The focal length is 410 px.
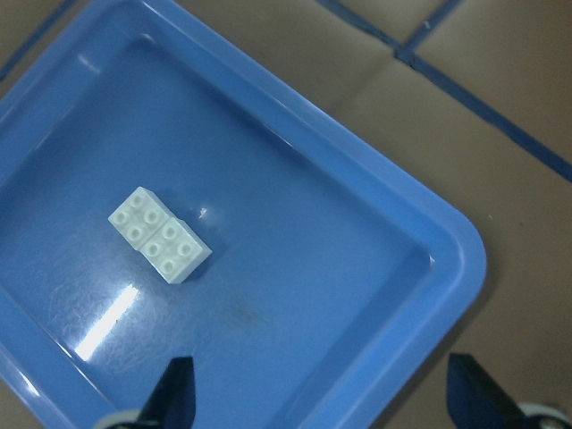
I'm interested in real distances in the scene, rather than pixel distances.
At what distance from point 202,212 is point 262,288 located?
6.9cm

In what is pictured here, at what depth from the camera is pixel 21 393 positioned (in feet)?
0.856

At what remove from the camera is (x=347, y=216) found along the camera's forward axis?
276mm

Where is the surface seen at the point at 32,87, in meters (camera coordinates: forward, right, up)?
(0.298, -0.188, 0.090)

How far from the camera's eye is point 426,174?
0.900 ft

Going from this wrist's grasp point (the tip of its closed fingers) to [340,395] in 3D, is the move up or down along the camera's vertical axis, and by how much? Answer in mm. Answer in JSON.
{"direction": "down", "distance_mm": 51}

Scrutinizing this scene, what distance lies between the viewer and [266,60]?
0.306 meters

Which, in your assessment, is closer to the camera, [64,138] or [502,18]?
[502,18]

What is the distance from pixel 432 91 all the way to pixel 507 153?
64 mm

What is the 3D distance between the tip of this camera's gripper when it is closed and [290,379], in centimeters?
11.7

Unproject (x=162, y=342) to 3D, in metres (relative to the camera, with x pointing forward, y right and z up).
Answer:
(0.282, -0.088, -0.090)

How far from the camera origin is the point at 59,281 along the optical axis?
0.301 meters

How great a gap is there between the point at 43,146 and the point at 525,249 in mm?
354

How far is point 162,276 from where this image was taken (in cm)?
29.0

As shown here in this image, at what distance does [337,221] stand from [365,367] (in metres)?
0.093

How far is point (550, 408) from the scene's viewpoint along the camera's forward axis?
0.241 metres

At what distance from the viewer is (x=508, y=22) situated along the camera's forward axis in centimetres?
28.4

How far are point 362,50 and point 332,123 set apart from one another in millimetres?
77

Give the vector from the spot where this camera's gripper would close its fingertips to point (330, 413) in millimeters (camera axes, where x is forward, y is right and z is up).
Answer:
(86, 12, -60)

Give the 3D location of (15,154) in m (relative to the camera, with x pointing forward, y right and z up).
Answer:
(0.314, -0.211, 0.044)

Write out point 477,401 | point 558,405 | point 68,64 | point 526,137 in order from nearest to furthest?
point 477,401
point 558,405
point 526,137
point 68,64

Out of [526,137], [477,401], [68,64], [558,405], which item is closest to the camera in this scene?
[477,401]

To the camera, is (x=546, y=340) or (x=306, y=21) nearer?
(x=546, y=340)

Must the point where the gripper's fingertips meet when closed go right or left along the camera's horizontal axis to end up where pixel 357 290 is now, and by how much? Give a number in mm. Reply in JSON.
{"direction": "right", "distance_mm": 32}

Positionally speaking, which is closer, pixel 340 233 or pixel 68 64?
pixel 340 233

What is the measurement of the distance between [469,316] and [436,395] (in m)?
0.052

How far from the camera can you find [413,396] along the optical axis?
0.253 meters
